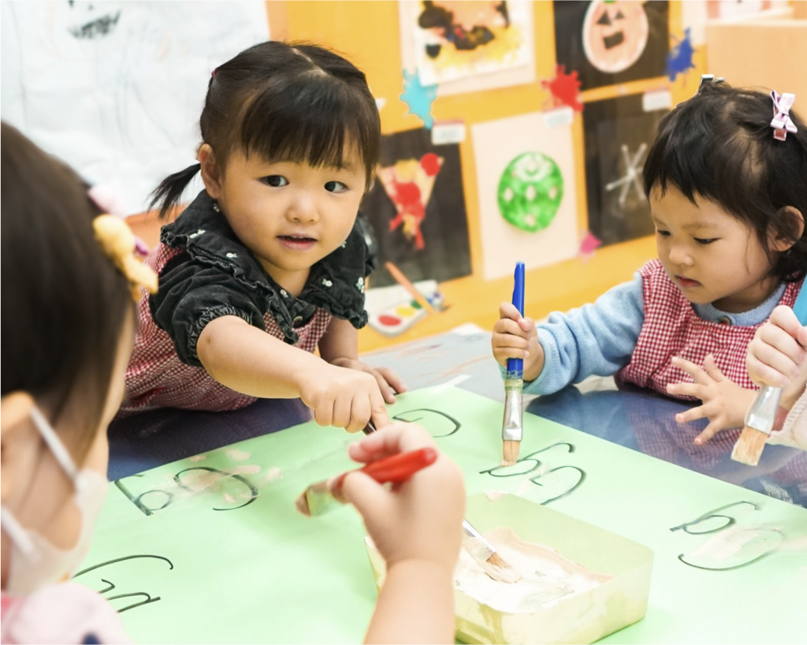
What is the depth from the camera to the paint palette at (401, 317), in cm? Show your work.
Edges: (373, 328), (425, 309)
Real size across the view ≈ 7.6 cm
Size in the image = √((425 - 373)² + (328 - 309)²) = 55 px
Focal length ≈ 980 px
Distance from the camera = focal length · real size / size in the image = 980 · 7.6 / 55 = 135.4 cm
